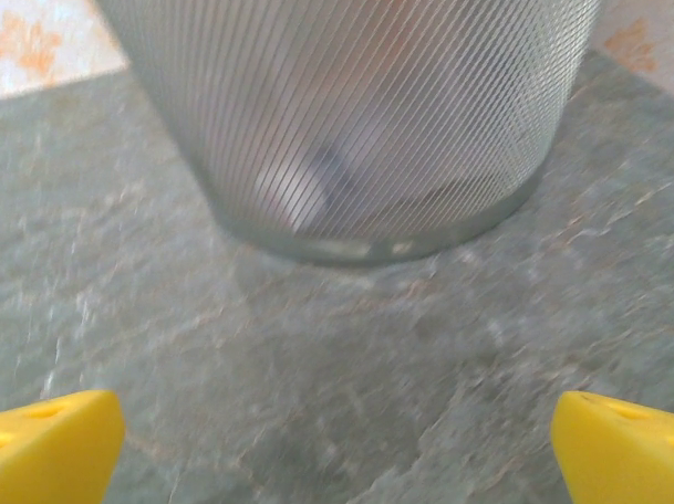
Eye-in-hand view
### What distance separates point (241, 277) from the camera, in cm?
I'd estimate 21.1 cm.

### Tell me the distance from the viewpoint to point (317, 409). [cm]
That's 16.1 cm.

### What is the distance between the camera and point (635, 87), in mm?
About 273 mm.

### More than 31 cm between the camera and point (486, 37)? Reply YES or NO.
NO.

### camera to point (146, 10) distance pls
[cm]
About 14.0 cm.

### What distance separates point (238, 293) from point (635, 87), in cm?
Estimated: 27.6 cm.

